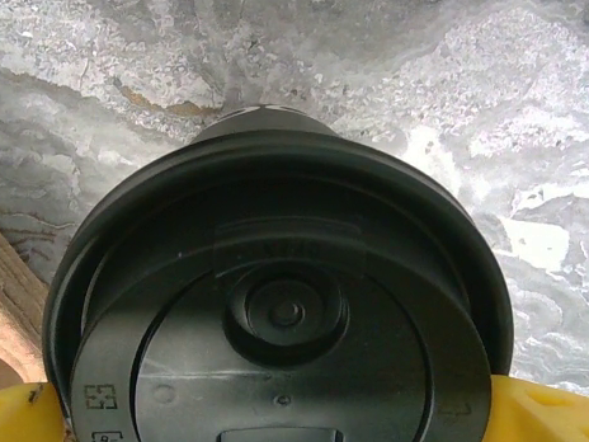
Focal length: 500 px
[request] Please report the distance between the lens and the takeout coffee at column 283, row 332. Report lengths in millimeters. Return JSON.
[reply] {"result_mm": 79}
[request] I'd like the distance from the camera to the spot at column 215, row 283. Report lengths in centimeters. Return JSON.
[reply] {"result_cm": 7.4}
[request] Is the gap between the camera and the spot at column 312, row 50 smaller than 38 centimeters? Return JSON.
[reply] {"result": true}
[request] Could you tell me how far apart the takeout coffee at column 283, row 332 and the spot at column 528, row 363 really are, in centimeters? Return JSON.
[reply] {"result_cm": 20.5}
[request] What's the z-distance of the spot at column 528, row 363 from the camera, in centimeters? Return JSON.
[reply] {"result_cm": 24.3}
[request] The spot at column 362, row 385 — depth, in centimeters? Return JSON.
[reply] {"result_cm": 8.3}
